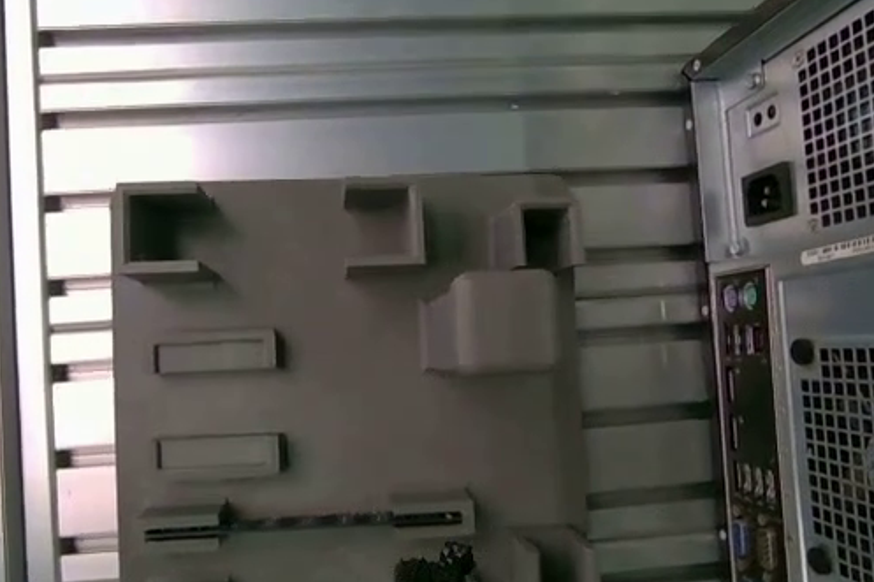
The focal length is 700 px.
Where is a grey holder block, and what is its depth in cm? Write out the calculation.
Pixel: (491, 326)
Opposite edges: (488, 271), (491, 373)
Apparent size = √((491 - 488)² + (373 - 271)²) = 102 px
Physical size ≈ 2.8 cm
Distance = focal length × physical size / apparent size = 700 × 2.8 / 102 = 19.2 cm
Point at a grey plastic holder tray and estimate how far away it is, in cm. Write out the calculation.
Pixel: (347, 394)
Opposite edges: (117, 412), (577, 395)
Apparent size = √((577 - 117)² + (412 - 395)²) = 460 px
Physical size ≈ 21.4 cm
Distance = focal length × physical size / apparent size = 700 × 21.4 / 460 = 32.6 cm
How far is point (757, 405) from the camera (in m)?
0.304
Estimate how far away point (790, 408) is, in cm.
28.2
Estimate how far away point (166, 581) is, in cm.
31.2
